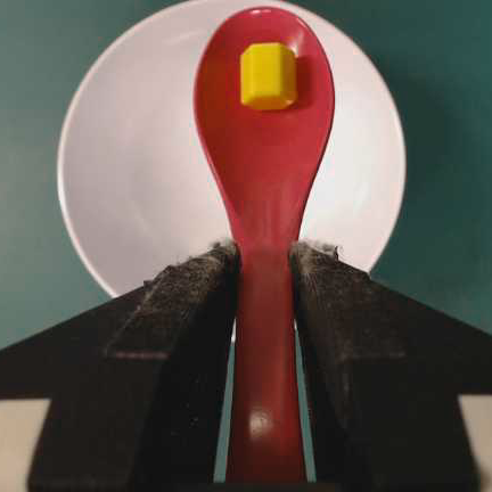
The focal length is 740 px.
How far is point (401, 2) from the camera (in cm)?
38.4
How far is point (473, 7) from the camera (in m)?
0.38
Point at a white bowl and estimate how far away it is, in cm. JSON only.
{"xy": [139, 196], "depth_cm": 35.5}
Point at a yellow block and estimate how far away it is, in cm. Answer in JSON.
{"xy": [269, 62], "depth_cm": 15.7}
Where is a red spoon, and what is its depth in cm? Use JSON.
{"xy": [263, 153], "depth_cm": 15.8}
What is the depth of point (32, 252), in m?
0.39
